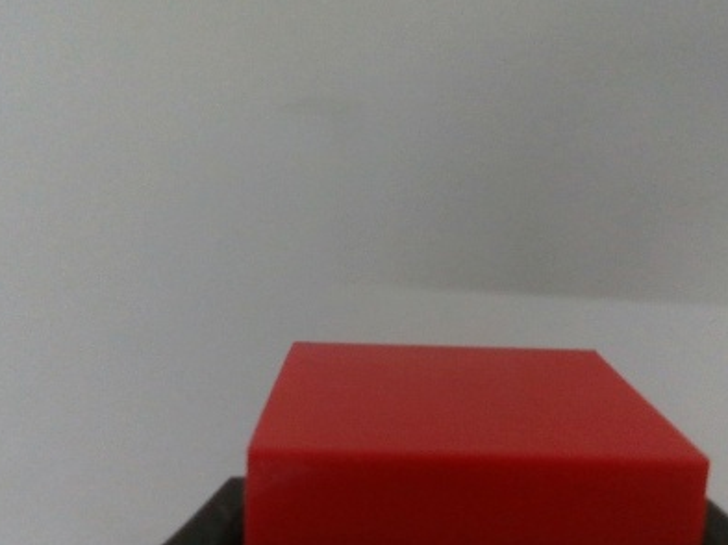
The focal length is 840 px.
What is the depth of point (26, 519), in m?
0.208
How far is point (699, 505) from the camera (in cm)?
10.1
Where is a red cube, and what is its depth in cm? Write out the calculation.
Location: (476, 484)
Endpoints: (247, 497), (704, 497)
Size in pixels = 704 - 247 = 457 px
Physical size: about 5.4 cm
Depth = focal length * physical size / size in pixels = 840 * 5.4 / 457 = 9.9 cm
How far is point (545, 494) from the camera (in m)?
0.100
